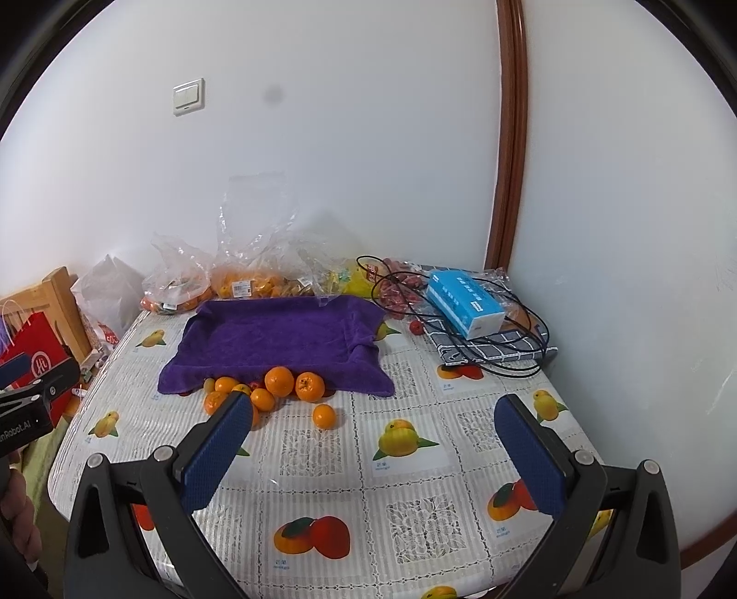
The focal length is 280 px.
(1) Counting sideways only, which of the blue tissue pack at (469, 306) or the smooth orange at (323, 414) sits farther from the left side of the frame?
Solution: The blue tissue pack.
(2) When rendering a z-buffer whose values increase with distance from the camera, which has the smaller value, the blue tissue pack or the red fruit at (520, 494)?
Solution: The red fruit.
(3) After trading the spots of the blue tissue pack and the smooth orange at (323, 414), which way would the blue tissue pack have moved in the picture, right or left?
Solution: Left.
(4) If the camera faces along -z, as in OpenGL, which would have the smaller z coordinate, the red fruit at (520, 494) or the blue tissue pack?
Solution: The blue tissue pack.
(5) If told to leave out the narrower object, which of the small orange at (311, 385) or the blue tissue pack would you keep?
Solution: The blue tissue pack.
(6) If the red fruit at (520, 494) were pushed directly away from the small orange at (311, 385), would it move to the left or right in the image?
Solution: Right.
